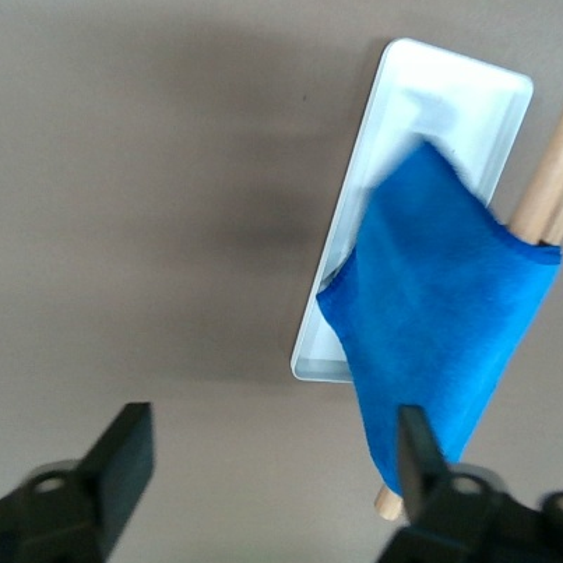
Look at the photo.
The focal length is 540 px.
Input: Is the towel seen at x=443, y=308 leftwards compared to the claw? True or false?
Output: false
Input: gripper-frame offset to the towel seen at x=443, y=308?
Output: right: 76 mm, up: 22 mm, forward: 100 mm
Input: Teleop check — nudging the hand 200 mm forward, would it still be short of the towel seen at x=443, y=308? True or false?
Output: false
